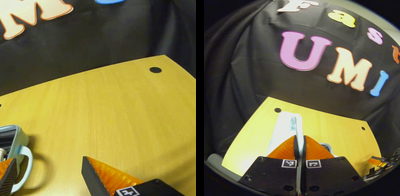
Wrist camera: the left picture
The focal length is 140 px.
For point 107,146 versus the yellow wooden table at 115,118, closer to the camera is point 107,146.
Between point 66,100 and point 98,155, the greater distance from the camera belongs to point 66,100.
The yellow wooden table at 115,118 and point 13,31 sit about 66.3 cm from each other.
